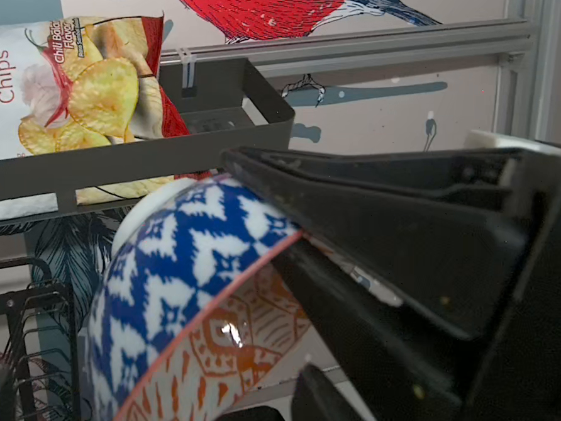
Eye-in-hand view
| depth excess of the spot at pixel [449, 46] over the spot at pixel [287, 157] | 0.433 metres |
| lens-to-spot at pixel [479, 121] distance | 0.682 metres |
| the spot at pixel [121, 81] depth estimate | 0.334 metres |
